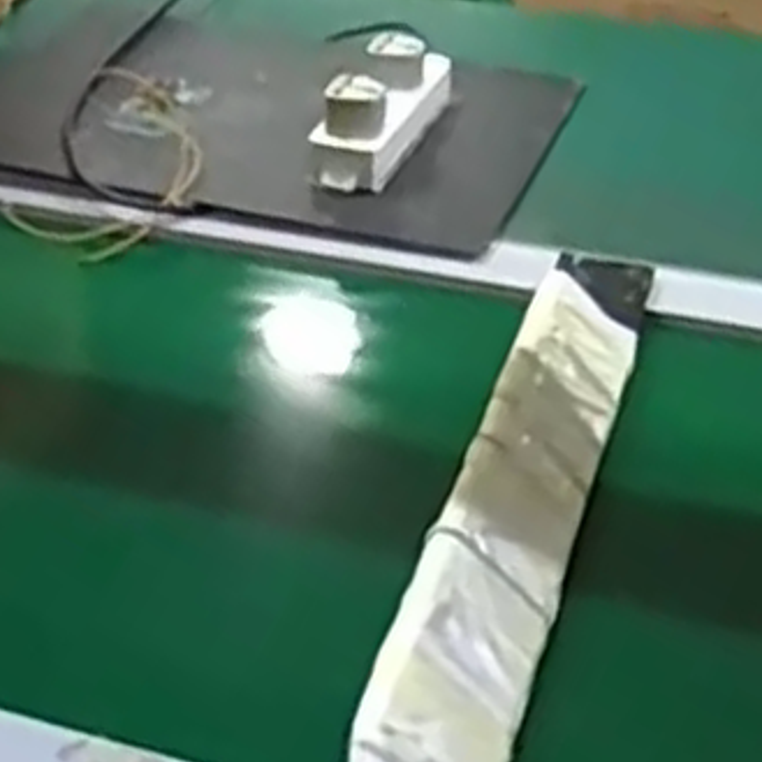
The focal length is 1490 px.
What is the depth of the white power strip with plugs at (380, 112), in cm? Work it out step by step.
Edge pixels: (425, 43), (316, 186)
Real size: about 13.0 cm
Size in the image = sqrt((425 - 316)^2 + (186 - 43)^2) = 180 px
Distance from the camera = focal length * real size / size in the image = 1490 * 13.0 / 180 = 107.6 cm
